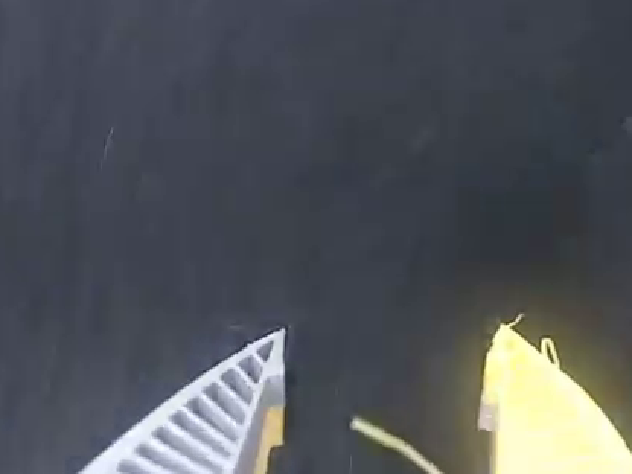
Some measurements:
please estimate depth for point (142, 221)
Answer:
20.3 cm.
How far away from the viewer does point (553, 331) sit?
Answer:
19.7 cm.
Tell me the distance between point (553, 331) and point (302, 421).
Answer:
7.8 cm.
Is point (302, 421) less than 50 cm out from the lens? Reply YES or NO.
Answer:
YES.
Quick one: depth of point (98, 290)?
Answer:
20.3 cm.
